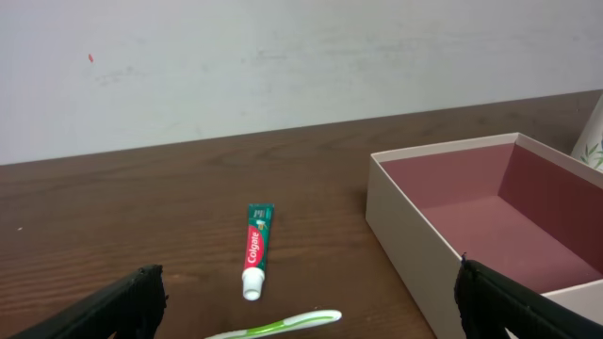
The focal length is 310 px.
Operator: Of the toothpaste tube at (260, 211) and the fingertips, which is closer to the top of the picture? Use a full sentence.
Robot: The toothpaste tube at (260, 211) is closer to the top edge than the fingertips.
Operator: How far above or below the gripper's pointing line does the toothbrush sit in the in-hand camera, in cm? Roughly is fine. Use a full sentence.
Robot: Viewed through the wrist-mounted camera, the toothbrush is displaced vertically from the gripper's boresight by 16 centimeters down.
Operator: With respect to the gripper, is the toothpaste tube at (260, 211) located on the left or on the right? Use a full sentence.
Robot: The toothpaste tube lies to the gripper's left.
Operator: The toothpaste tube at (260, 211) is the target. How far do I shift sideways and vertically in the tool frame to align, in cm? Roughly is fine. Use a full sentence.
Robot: The in-plane displacement from the gripper axis to the toothpaste tube at (260, 211) amounts to 5 centimeters left and 14 centimeters down.
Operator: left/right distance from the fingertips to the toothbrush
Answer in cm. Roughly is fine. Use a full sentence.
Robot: Lining my fingers up with the toothbrush takes a sideways move of 1 centimeter right.
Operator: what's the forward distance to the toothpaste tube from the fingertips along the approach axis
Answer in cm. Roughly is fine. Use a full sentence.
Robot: The fingertips would draw even with the toothpaste tube after a forward move of 25 centimeters.
